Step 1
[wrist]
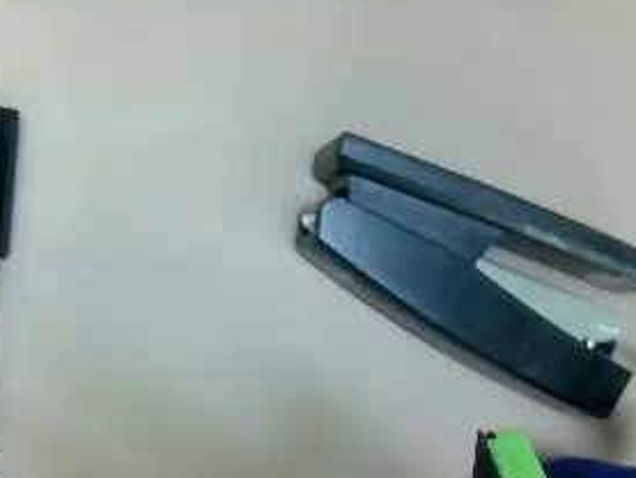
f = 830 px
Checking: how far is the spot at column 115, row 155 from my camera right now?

~24.3 cm

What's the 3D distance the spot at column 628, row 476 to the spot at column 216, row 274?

~14.1 cm

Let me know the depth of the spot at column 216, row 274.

~24.7 cm

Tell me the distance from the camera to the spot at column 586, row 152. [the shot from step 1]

~28.7 cm

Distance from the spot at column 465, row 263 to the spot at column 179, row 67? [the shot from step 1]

~10.4 cm

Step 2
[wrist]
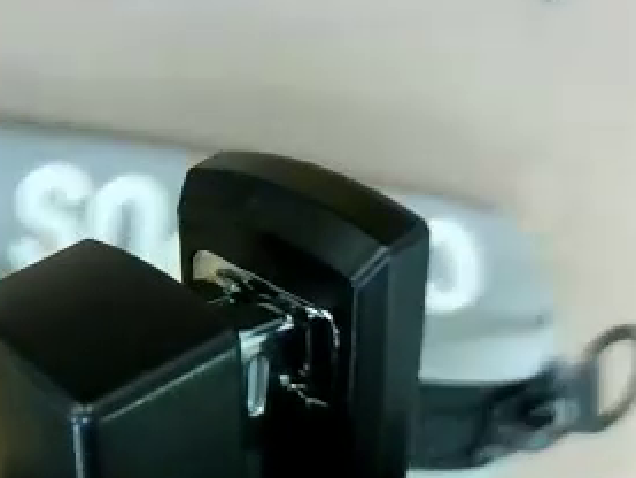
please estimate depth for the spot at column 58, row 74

~26.8 cm

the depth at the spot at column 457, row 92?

~29.3 cm

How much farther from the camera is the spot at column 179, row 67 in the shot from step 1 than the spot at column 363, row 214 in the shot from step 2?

15.8 cm

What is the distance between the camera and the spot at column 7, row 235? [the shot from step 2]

~24.5 cm

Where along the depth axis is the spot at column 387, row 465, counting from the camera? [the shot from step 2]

~10.1 cm

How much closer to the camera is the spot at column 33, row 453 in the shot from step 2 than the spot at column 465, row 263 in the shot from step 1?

16.7 cm

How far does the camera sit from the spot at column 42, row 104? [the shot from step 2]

~27.1 cm

